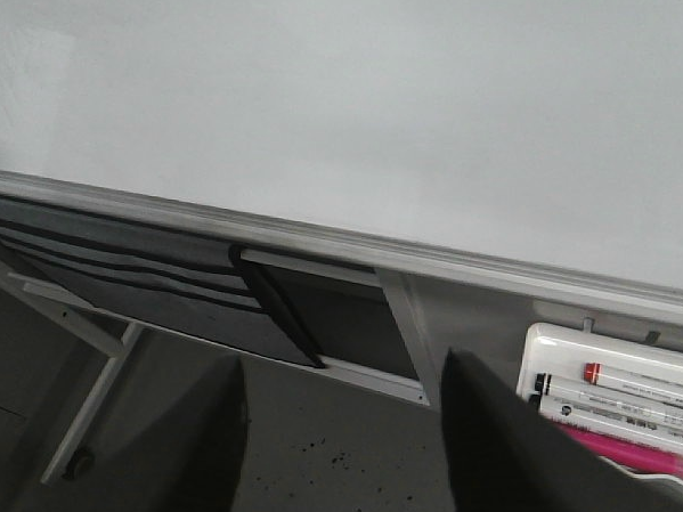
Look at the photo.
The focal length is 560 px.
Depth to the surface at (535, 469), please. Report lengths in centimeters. I'd say 7.2 centimeters.
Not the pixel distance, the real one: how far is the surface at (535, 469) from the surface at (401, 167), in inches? About 9.0 inches.
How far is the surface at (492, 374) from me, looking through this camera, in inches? Maybe 4.0 inches.
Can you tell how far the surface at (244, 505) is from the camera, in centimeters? I'd estimate 106.8 centimeters.
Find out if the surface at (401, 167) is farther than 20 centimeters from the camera Yes.
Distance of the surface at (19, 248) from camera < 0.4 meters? No.
